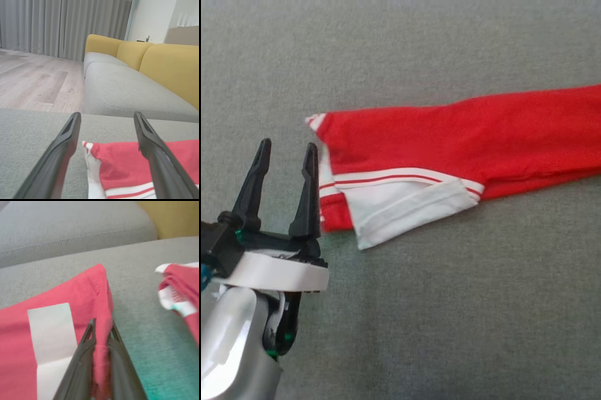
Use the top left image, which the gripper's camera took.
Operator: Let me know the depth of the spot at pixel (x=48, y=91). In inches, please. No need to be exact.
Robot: About 55 inches
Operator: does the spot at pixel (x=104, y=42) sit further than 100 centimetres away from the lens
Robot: Yes
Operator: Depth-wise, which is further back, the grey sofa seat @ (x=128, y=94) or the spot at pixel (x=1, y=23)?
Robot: The spot at pixel (x=1, y=23)
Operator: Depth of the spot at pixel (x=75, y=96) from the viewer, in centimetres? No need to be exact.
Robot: About 140 centimetres
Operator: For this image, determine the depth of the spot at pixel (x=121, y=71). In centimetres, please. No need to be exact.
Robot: About 110 centimetres
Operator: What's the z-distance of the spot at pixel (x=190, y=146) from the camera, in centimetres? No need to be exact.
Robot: About 26 centimetres
